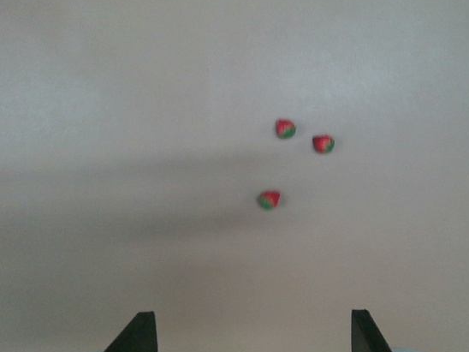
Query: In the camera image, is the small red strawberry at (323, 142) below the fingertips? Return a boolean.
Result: False
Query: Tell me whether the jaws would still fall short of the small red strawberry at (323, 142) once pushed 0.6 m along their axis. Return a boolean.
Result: False
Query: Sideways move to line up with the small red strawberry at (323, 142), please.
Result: 3.7 in to the right
